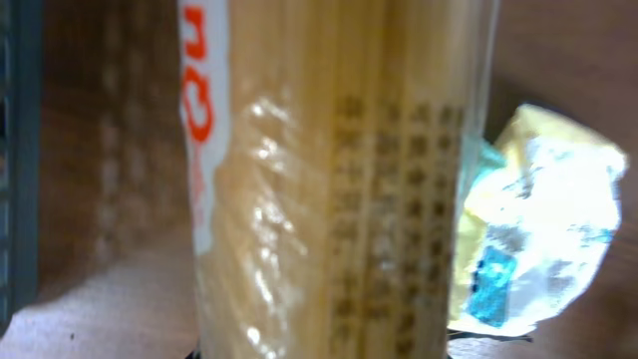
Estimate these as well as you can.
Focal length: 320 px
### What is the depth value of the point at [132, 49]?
Approximately 10.5in.

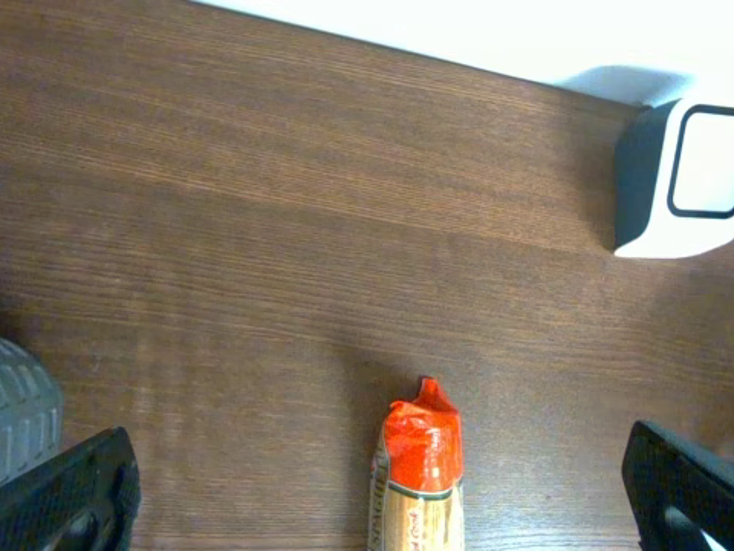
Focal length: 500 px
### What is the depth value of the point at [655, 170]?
Approximately 15.0in.

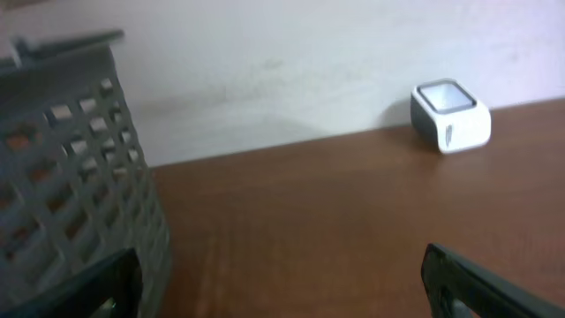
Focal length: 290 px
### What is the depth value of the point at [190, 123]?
Approximately 25.2in.

